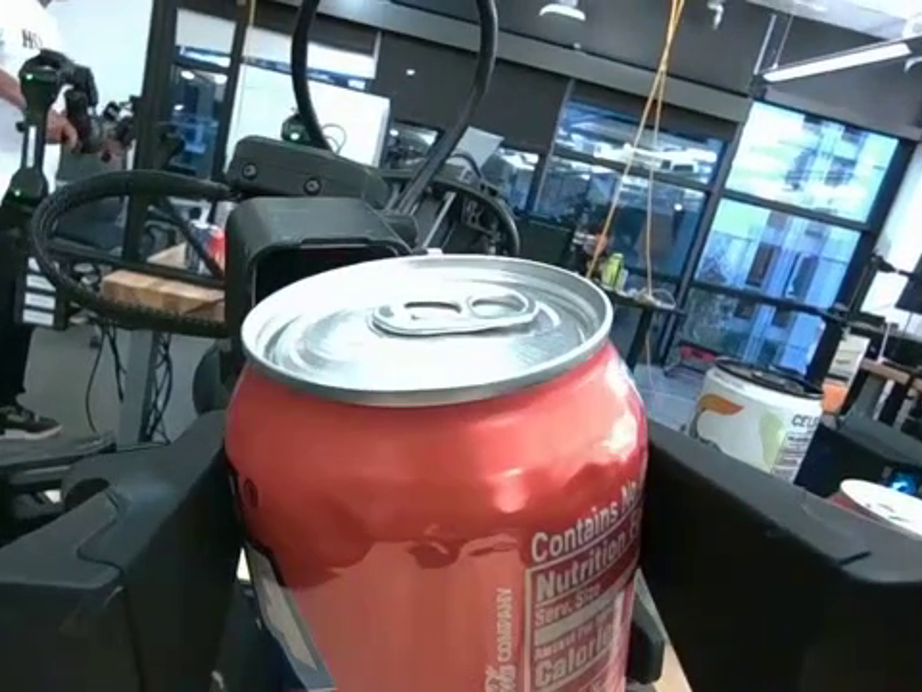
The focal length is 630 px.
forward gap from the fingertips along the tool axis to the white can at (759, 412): 18 cm
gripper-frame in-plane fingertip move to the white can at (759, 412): 17 cm to the right, 9 cm down
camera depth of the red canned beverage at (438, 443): 8 cm
